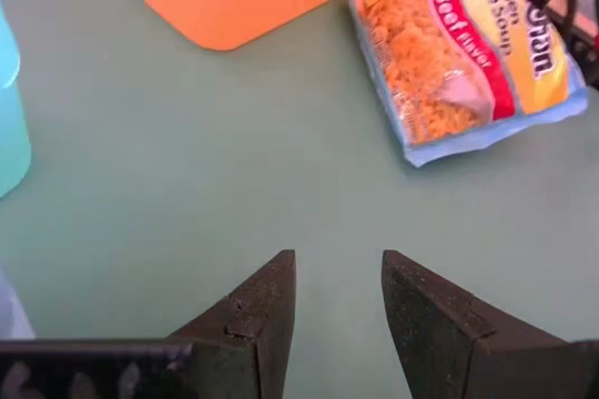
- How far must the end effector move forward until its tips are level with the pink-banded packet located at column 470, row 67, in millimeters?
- I'd say 115 mm.
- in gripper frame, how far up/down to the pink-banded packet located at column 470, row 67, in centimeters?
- Move 5.9 cm up.
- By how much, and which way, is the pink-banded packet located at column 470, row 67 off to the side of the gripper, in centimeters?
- My estimate is 8.0 cm right.
